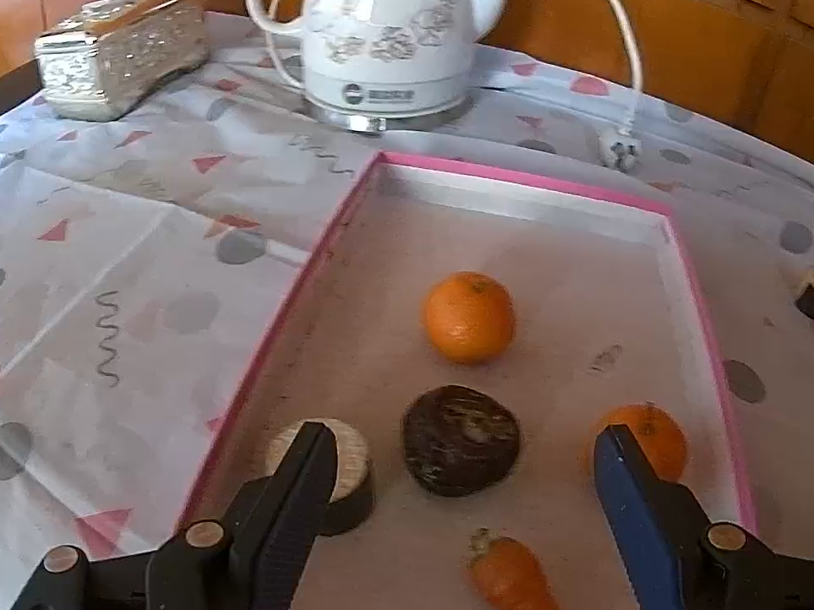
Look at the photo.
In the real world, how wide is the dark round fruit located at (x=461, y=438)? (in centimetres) Around 4.3 cm across.
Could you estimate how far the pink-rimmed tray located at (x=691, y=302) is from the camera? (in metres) I'd say 0.243 m.
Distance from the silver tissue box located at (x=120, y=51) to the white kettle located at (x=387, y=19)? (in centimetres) Roughly 26.9 cm.
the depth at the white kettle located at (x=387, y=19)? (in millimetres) It's roughly 342 mm from the lens.
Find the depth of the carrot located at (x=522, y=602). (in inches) About 5.6 in from the camera.
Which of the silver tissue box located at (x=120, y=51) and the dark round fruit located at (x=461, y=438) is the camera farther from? The silver tissue box.
